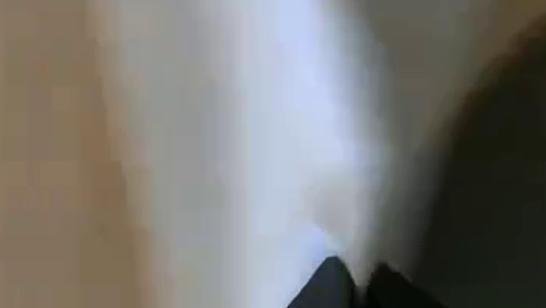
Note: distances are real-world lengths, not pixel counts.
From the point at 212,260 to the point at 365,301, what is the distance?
10.2cm

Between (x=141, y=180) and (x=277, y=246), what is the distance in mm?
58

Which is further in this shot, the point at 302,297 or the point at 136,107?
the point at 136,107

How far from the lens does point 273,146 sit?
7.09 inches

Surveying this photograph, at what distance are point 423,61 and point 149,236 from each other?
11.8cm

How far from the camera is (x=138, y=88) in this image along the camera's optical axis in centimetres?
19.5

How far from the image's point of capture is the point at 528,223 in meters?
0.16

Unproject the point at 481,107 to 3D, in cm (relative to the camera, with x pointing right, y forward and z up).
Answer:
(7.2, 16.9, 1.6)

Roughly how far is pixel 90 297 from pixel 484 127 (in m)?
0.16

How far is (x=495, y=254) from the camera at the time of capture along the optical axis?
0.16m

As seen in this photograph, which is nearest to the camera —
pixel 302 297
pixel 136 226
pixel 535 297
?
pixel 302 297

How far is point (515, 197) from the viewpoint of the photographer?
163mm

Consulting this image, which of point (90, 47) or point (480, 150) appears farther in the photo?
point (90, 47)

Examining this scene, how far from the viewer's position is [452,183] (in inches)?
6.60

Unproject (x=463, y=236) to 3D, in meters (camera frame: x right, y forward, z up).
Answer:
(0.065, 0.165, -0.028)

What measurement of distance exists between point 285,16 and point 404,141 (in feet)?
0.20

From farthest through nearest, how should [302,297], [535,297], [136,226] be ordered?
[136,226] → [535,297] → [302,297]

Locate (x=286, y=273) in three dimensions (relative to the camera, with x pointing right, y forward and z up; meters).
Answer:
(0.005, 0.174, -0.042)

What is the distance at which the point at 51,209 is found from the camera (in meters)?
0.20

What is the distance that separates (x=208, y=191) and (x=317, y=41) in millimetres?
67

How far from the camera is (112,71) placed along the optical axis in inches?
7.83

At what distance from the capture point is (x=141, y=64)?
0.641ft

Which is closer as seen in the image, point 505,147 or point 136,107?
point 505,147
